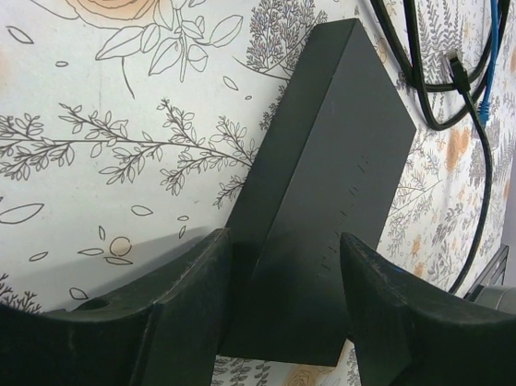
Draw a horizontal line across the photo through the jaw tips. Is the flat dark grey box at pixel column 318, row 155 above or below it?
Above

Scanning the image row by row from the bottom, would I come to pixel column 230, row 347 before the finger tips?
Yes

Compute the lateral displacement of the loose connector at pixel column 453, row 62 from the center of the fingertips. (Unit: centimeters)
Right: 15 centimeters

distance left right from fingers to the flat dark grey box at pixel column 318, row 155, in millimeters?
Right: 15 millimeters

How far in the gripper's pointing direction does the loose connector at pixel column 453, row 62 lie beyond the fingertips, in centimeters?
Roughly 22 centimeters

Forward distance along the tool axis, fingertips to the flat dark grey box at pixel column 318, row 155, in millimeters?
Roughly 34 millimeters

